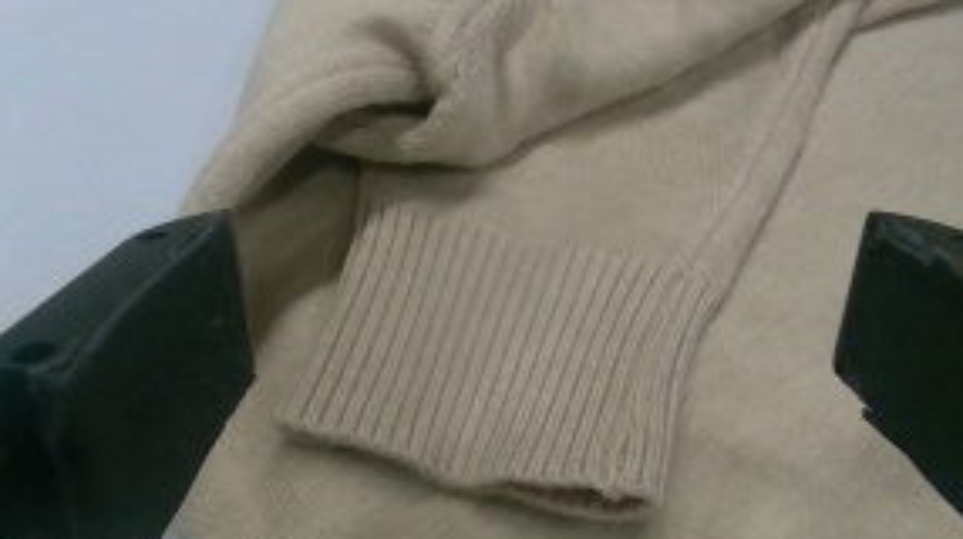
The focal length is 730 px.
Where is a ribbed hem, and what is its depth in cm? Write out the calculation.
Pixel: (503, 358)
Edges: (338, 313), (675, 410)
Span in the image = √((675 - 338)² + (410 - 313)²) = 351 px
Actual span ≈ 7.6 cm
Depth = focal length · actual span / span in the image = 730 · 7.6 / 351 = 15.8 cm
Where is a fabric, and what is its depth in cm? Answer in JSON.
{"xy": [547, 230], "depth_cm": 18.2}
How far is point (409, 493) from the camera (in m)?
0.148
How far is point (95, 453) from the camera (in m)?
0.069
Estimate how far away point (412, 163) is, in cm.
18.4
